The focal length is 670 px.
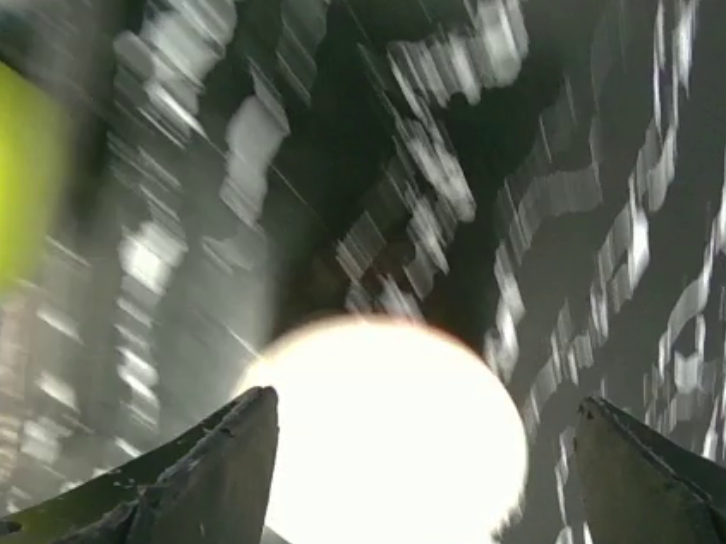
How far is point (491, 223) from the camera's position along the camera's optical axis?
0.326 metres

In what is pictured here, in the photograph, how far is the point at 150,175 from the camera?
0.315 metres

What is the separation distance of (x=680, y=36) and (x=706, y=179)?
70mm

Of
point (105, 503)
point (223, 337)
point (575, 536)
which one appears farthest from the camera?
point (575, 536)

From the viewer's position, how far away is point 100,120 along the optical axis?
30.9 cm

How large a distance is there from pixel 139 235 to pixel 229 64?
0.087 metres

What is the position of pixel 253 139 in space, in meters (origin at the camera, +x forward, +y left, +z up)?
(0.314, 0.049, 0.059)

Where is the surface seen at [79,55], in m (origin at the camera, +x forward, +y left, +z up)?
(0.304, 0.119, 0.091)

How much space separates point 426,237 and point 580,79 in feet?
0.340

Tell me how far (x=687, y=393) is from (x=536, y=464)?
0.302 feet

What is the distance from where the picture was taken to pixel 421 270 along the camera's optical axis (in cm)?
32.9

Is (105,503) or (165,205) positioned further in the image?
(165,205)

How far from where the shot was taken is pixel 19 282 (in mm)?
321

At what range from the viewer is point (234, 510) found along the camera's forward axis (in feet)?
0.383

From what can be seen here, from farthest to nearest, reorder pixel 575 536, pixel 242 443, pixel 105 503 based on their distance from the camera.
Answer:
pixel 575 536, pixel 242 443, pixel 105 503

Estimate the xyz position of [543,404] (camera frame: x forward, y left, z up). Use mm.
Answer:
(346, -96, -70)

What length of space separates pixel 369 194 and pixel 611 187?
0.391ft

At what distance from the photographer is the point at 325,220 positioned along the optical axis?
322 mm

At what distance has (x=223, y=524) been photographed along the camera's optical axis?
0.365ft

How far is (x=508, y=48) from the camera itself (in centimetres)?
31.0

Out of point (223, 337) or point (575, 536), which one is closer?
point (223, 337)

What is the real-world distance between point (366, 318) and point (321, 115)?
97 mm

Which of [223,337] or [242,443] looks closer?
[242,443]
